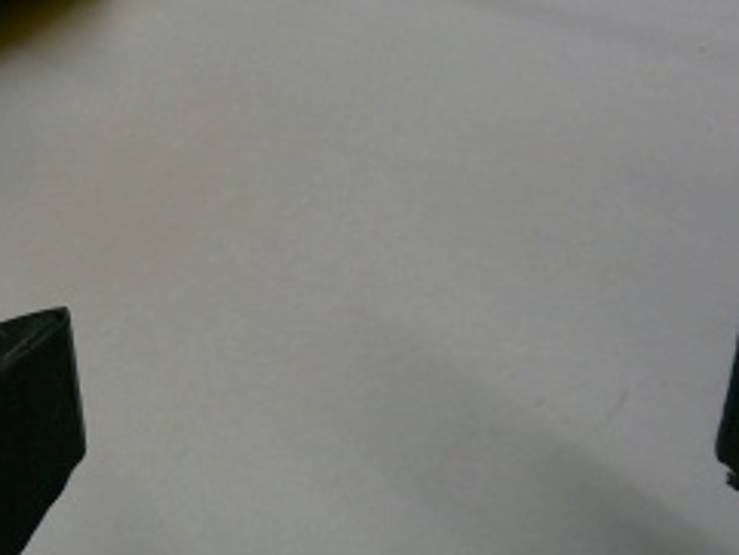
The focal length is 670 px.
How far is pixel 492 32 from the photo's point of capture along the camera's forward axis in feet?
0.788

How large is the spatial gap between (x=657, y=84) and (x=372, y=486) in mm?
146

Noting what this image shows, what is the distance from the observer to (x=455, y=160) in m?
0.205

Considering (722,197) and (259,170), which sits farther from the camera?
(259,170)

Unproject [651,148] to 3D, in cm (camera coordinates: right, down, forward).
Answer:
(7.8, -3.6, 19.0)

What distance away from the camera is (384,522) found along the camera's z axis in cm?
14.4

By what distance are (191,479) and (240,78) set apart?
6.46 inches

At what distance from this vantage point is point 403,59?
0.798 feet

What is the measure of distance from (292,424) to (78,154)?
0.526ft

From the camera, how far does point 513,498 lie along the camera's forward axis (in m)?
0.141

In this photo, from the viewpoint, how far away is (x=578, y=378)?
154mm

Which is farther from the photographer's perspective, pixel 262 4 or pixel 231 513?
pixel 262 4

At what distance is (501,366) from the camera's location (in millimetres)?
160

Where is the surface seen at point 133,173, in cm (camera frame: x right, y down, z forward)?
(-8.7, -3.9, 24.2)

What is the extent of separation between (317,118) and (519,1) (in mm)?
87

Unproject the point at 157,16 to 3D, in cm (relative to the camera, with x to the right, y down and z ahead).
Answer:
(-10.1, -12.5, 31.4)

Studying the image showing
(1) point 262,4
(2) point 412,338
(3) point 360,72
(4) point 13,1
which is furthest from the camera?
(4) point 13,1

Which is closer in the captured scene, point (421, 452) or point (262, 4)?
point (421, 452)

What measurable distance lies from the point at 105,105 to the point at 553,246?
0.198 metres

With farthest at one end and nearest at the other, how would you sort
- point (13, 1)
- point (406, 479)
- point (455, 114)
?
point (13, 1)
point (455, 114)
point (406, 479)

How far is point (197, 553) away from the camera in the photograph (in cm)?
15.0

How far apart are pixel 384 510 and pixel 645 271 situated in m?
0.086

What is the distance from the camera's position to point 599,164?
19.1cm
